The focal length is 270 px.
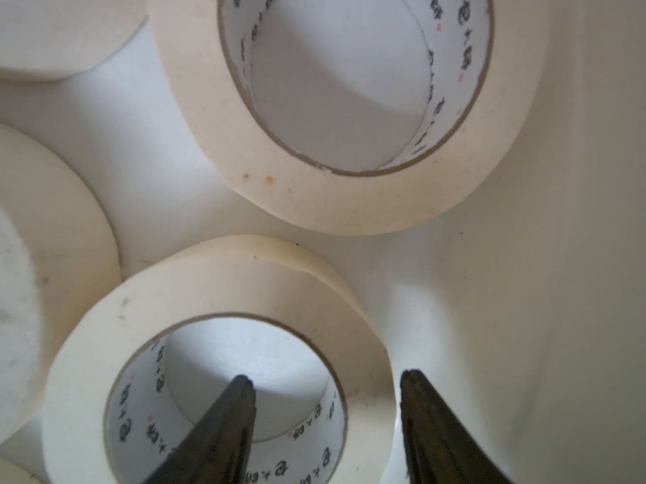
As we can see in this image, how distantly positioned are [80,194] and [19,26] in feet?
0.162

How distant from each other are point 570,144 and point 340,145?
0.381ft

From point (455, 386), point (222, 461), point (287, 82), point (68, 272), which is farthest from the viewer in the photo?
point (455, 386)

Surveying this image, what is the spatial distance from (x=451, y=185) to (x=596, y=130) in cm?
10.8

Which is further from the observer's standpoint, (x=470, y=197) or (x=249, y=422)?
(x=470, y=197)

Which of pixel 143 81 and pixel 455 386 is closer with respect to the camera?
pixel 143 81

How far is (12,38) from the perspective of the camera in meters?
0.081

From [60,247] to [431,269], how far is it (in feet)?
0.487

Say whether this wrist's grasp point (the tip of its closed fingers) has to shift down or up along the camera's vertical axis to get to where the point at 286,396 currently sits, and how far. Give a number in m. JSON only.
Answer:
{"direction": "down", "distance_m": 0.023}

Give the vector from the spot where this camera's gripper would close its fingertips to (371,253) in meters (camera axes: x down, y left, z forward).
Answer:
(-0.044, -0.023, 0.035)

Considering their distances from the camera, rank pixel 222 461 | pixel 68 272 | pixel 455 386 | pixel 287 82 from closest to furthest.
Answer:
1. pixel 222 461
2. pixel 68 272
3. pixel 287 82
4. pixel 455 386

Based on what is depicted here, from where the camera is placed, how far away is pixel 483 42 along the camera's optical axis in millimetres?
90

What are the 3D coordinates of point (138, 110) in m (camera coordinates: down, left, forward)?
(-0.050, 0.076, 0.110)

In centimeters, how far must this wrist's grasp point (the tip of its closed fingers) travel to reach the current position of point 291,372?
4.4

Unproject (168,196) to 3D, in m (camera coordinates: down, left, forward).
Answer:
(-0.018, 0.066, 0.116)

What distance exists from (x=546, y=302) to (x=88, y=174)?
0.743 ft

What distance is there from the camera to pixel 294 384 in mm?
136

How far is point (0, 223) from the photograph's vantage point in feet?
0.254

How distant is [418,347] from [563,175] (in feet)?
0.357

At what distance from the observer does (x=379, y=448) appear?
0.100 metres

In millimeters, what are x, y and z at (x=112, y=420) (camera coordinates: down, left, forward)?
(55, 69, 90)

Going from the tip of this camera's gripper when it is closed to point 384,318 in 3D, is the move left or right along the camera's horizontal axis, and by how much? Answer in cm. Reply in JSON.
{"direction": "right", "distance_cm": 3.1}

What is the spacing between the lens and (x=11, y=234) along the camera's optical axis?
0.079 meters

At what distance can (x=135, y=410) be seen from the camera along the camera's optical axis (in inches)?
4.04

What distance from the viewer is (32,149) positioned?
0.318 ft

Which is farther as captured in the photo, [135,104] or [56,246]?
[135,104]

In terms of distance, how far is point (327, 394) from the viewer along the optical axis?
132 millimetres
